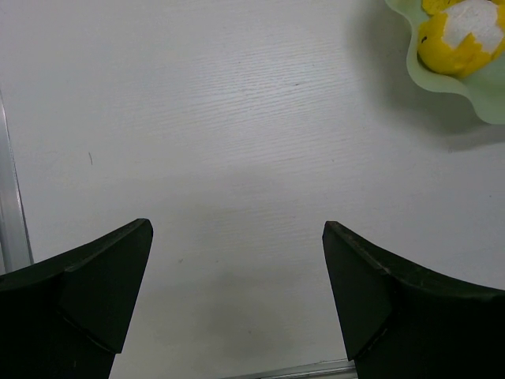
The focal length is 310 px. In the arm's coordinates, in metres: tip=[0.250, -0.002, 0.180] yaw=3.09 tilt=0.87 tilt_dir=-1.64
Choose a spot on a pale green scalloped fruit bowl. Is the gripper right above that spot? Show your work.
Pale green scalloped fruit bowl: pixel (483, 87)
Going straight down, the gripper lands at: (238, 206)
Offset right in the picture ≈ 0.236 m
Offset up in the picture ≈ 0.117 m
Picture right, in the arm's axes = (cos(yaw), sin(yaw)) = (cos(3.09), sin(3.09)) = (-0.999, 0.052)
Picture up, in the arm's axes = (-sin(yaw), cos(yaw)) = (-0.052, -0.999)
Move = offset right * picture right + offset up * picture up = 0.236 * (-0.999, 0.052) + 0.117 * (-0.052, -0.999) = (-0.242, -0.105) m
Goal = tip + move = (0.250, -0.002) + (-0.242, -0.105) = (0.008, -0.107) m
Length of the move = sqrt((-0.242)^2 + (-0.105)^2) = 0.264 m
Lined up (within 0.02 m)? 0.264 >= 0.02, so no
